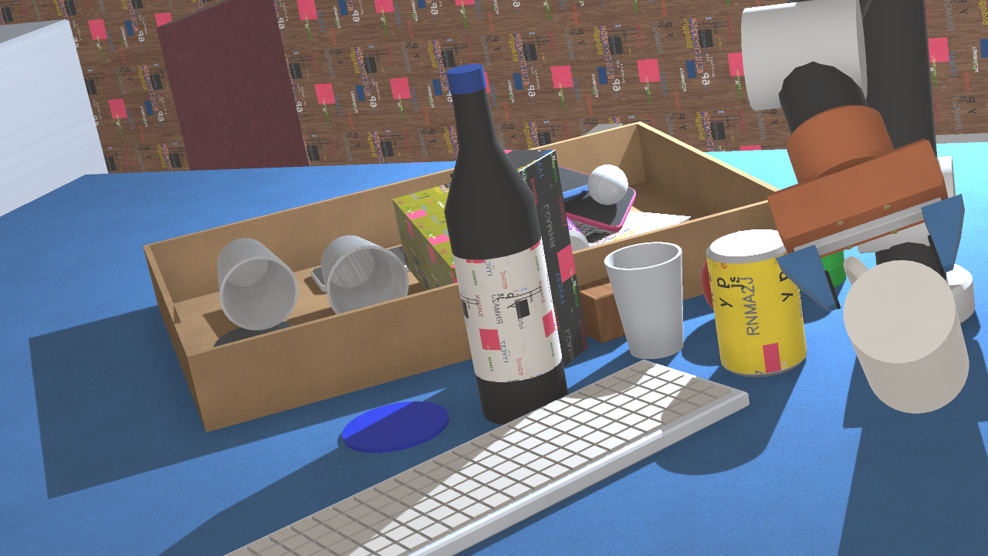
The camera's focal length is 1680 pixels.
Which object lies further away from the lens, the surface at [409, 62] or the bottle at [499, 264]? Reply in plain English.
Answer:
The surface at [409, 62] is more distant.
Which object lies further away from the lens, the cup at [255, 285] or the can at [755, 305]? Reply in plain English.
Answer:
The cup is more distant.
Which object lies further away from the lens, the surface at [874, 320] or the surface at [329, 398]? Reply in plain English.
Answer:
The surface at [329, 398] is more distant.
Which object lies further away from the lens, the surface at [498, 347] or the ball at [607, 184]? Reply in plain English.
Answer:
The ball at [607, 184] is more distant.
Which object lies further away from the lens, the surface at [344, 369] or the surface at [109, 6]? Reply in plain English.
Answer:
The surface at [109, 6] is more distant.
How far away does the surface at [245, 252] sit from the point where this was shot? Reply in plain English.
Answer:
That's 164 centimeters.
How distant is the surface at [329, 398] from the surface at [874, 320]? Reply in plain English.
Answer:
Estimated: 60 centimeters.
